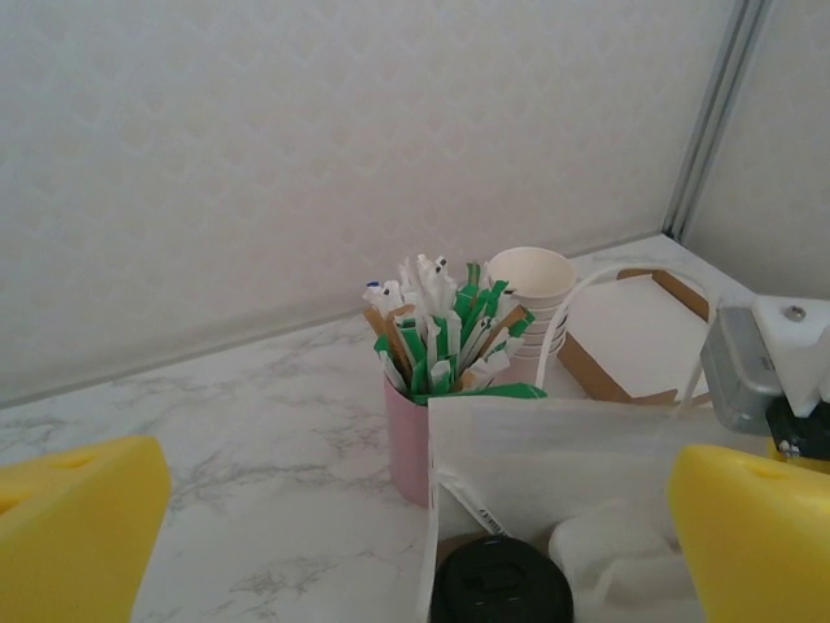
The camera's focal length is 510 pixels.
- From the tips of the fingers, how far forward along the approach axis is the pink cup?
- About 26.9 cm.
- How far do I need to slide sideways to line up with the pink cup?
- Left by 1.0 cm.
